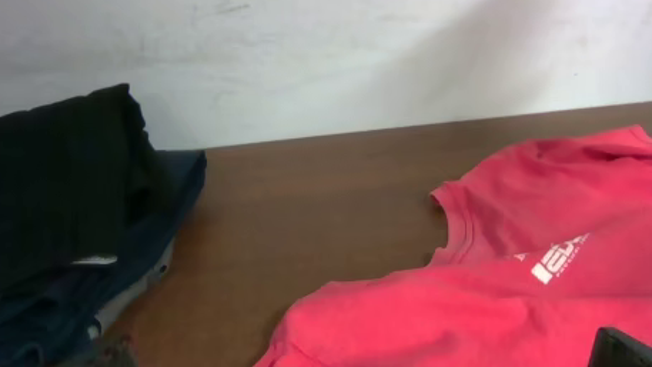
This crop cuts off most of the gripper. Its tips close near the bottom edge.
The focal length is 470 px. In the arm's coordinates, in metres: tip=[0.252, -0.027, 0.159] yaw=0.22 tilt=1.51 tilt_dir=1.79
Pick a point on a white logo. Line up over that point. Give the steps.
White logo: pixel (552, 266)
Going straight down, the gripper lands: below the image
Offset right in the image ≈ 0.142 m
Offset up in the image ≈ 0.228 m
Image right, in the arm's axes = (cos(yaw), sin(yaw)) = (cos(0.22), sin(0.22)) = (0.976, 0.218)
Image up, in the arm's axes = (-sin(yaw), cos(yaw)) = (-0.218, 0.976)
Move = offset right · image right + offset up · image up = 0.142 · (0.976, 0.218) + 0.228 · (-0.218, 0.976) = (0.089, 0.253) m
Goal = tip + move = (0.252, -0.027) + (0.089, 0.253) = (0.341, 0.226) m
Distance to move = √(0.089² + 0.253²) = 0.268 m
Lined up to begin with (within 0.02 m)? 0.268 ≥ 0.02, so no
